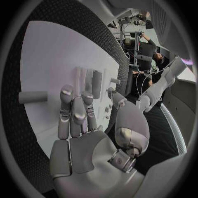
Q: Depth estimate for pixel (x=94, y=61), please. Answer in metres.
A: about 0.147 m
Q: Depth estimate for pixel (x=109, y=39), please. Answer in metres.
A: about 0.179 m
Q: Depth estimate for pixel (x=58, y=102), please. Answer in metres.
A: about 0.099 m
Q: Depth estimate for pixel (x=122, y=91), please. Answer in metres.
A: about 0.539 m
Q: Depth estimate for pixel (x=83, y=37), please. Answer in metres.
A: about 0.099 m
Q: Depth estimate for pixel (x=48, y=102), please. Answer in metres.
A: about 0.082 m
